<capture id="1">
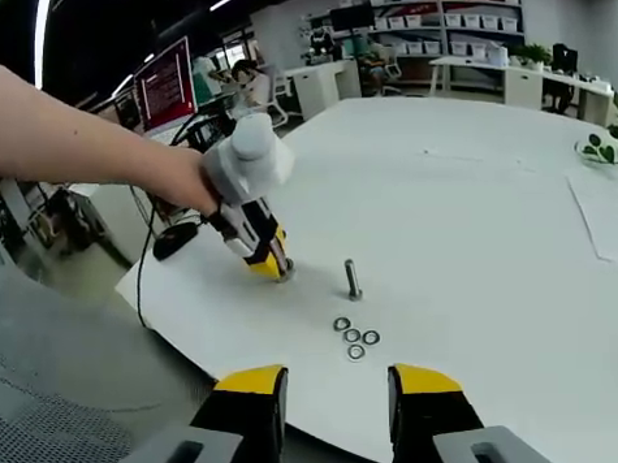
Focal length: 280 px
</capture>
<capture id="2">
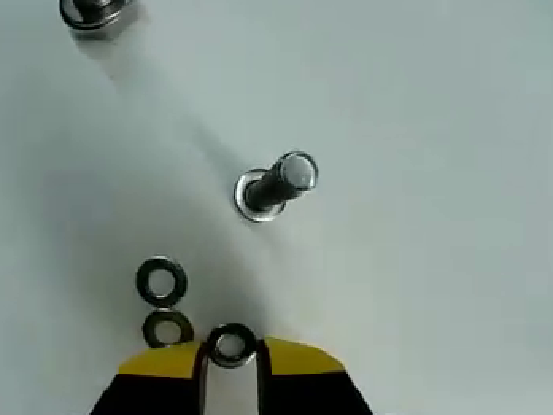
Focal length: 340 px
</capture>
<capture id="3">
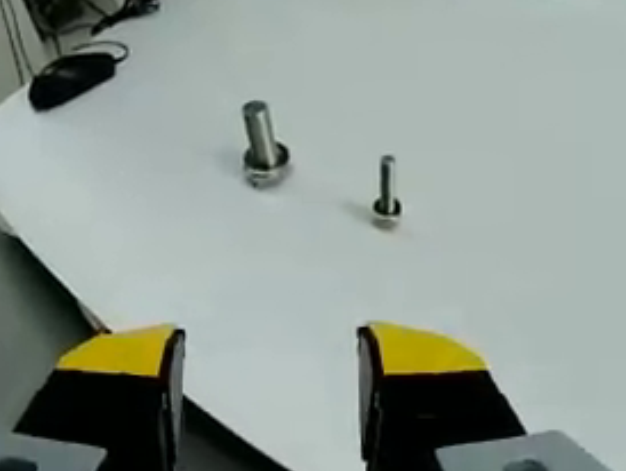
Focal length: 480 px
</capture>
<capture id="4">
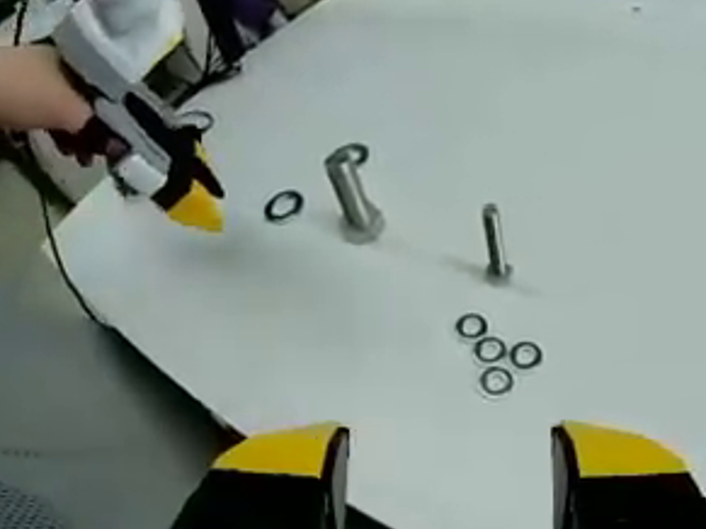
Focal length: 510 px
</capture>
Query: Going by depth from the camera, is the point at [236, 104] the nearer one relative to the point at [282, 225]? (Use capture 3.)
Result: no
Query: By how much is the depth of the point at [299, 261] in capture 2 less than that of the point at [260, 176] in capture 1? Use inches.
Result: 4.3 inches
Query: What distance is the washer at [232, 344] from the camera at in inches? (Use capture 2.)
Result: 4.8 inches
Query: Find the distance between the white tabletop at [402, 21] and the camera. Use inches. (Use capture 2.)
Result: 5.9 inches
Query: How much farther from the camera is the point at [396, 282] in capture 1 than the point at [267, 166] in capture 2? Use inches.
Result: 7.4 inches
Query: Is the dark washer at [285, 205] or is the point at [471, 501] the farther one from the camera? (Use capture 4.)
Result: the dark washer at [285, 205]
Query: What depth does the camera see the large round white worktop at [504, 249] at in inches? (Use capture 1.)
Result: 12.0 inches
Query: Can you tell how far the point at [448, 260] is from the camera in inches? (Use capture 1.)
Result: 12.6 inches
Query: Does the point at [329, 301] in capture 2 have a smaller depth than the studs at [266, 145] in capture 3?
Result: yes
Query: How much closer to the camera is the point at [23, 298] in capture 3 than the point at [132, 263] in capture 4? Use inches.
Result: 4.0 inches
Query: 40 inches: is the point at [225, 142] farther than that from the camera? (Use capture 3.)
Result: no
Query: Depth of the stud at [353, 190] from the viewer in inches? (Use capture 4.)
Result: 13.5 inches
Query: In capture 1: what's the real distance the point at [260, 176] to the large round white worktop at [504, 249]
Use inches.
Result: 12.7 inches
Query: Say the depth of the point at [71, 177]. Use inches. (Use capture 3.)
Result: 15.7 inches
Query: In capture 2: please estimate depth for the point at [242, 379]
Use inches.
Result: 4.8 inches
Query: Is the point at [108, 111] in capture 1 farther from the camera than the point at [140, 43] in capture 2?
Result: yes
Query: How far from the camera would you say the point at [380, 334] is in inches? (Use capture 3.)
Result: 4.2 inches
